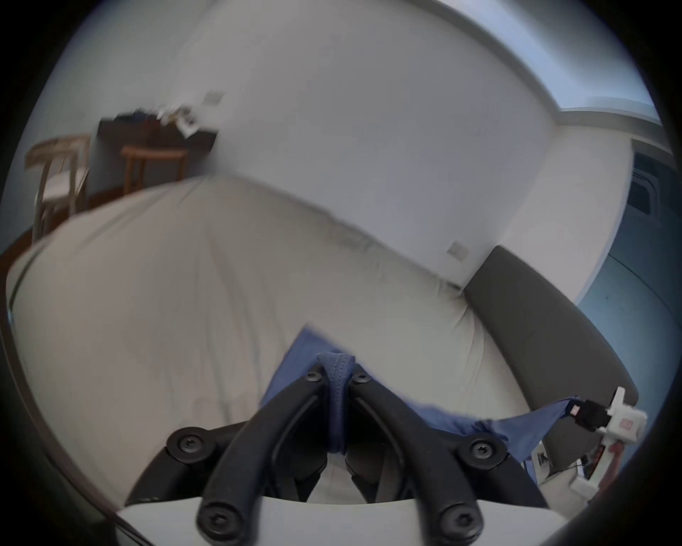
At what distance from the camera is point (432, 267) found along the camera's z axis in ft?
4.875

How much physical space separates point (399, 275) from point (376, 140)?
86.8cm

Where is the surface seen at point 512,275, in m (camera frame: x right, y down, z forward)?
(1.144, 0.010, 1.044)

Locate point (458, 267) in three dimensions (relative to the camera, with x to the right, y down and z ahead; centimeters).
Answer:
(94.2, -5.1, 146.3)

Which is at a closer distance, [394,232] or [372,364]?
[372,364]

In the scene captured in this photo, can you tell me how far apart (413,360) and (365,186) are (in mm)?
1098

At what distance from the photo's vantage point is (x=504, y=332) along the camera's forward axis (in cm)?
94.7

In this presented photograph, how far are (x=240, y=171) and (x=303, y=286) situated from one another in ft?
3.879

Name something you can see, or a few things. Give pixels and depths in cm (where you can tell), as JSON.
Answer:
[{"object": "shirt", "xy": [334, 399], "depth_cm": 8.6}, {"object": "dark desk", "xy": [155, 133]}]

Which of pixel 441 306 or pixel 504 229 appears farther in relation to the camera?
pixel 504 229

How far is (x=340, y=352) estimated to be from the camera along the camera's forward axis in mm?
464

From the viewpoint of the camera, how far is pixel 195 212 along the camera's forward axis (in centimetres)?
62.3

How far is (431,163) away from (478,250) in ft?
2.554

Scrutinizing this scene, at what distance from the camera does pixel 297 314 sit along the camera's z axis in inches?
19.64

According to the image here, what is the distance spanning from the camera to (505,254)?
1.153 metres

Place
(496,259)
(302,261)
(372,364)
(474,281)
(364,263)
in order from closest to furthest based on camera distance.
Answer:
(372,364)
(302,261)
(364,263)
(496,259)
(474,281)

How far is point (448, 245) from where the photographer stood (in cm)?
139.1

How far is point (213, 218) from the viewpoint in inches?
25.68
